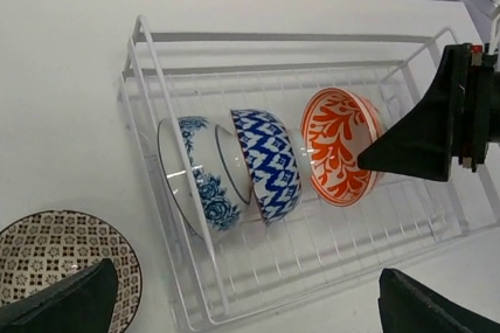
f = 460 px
**Question:** Check the distance from my fingertips to the dish rack at (243, 303).
a: 7.5 inches
b: 13.6 inches
c: 24.4 inches
**Answer:** b

